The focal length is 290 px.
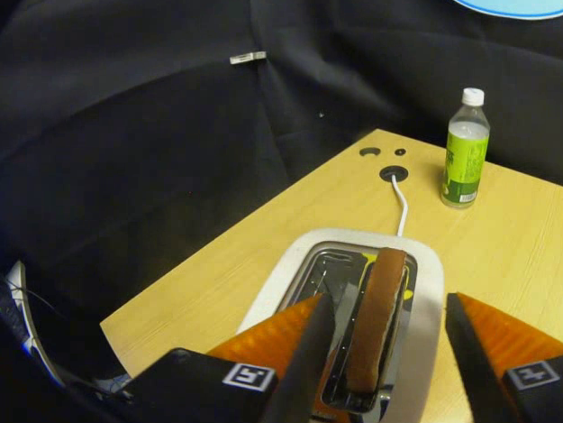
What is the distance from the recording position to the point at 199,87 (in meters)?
0.720

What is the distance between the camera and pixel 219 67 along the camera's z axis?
716mm

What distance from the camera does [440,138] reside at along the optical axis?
0.562 m

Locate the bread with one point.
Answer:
(376, 318)

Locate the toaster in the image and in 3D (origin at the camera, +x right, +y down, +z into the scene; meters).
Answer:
(423, 323), at (0.075, 0.077, 0.145)

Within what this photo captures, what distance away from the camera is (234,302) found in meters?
0.377

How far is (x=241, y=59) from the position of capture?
72.4cm

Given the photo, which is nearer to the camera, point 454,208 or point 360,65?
point 454,208

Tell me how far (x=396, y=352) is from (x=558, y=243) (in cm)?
36.2

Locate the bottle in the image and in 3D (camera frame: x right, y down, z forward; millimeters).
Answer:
[466,151], at (250, -94, 340)

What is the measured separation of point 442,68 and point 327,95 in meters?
0.337

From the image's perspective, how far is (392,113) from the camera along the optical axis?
620mm

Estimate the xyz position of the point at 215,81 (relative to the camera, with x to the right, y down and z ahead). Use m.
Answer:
(-0.211, -0.386, 0.734)

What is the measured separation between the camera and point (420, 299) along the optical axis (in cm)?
15.8

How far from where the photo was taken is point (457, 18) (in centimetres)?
35.3

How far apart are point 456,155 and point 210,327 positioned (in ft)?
1.425

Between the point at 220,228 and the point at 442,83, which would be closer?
the point at 442,83

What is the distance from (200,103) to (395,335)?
784mm

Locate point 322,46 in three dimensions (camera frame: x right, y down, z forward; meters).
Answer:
(0.068, -0.477, 0.645)

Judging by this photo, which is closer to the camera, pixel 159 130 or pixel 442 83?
pixel 442 83
